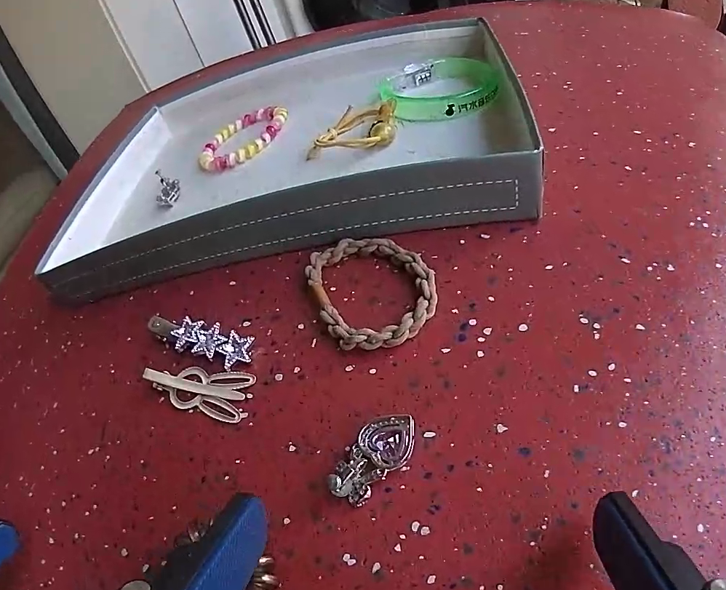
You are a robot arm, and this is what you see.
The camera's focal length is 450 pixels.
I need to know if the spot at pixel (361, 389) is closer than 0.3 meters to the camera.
Yes.

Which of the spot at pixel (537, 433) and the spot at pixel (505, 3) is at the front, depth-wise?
spot at pixel (537, 433)

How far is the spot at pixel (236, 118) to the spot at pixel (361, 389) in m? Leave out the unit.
0.28

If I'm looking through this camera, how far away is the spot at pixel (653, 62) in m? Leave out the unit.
0.27

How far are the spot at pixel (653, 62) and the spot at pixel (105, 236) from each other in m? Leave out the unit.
0.44

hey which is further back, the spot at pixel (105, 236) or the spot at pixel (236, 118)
spot at pixel (236, 118)

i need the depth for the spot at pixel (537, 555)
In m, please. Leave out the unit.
0.10

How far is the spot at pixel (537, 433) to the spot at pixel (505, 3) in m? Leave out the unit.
0.49

